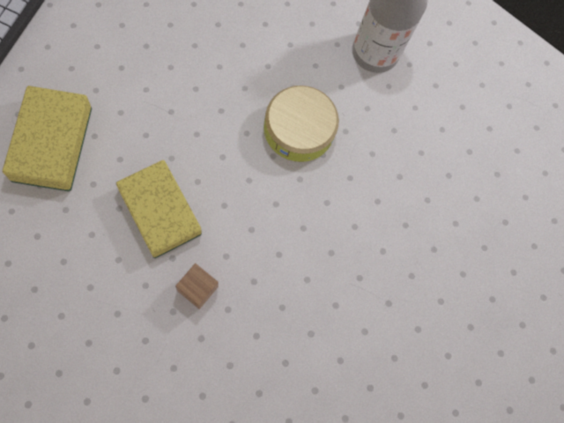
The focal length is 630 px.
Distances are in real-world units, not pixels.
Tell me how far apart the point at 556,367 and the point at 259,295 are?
332mm

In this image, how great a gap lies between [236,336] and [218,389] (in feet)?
0.189

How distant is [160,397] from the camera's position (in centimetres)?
64.5

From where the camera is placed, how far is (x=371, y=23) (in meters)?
0.705

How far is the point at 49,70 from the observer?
2.423ft

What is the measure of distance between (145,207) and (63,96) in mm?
160

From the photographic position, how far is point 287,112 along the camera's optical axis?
71.5 cm

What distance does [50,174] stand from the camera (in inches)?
26.33

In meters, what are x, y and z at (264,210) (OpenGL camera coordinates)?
(-0.020, 0.002, -0.715)

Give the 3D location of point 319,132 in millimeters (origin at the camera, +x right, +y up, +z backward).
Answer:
(42, 89, -711)

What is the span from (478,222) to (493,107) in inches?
5.93

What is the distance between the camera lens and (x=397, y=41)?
2.347 ft

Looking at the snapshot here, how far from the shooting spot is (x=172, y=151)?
72.5 cm

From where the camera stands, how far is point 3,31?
729mm

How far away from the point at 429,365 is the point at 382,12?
15.02 inches

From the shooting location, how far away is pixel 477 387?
26.84 inches

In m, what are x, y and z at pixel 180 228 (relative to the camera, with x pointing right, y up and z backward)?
(-0.110, -0.019, -0.673)

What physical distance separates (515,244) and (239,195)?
322 millimetres
